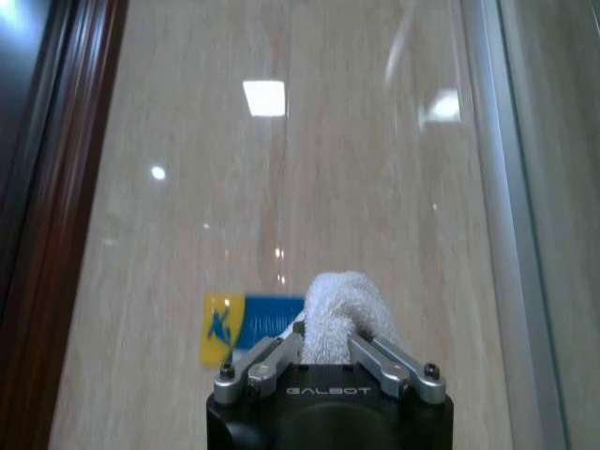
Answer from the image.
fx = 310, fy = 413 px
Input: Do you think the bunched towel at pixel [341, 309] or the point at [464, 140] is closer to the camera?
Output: the bunched towel at pixel [341, 309]
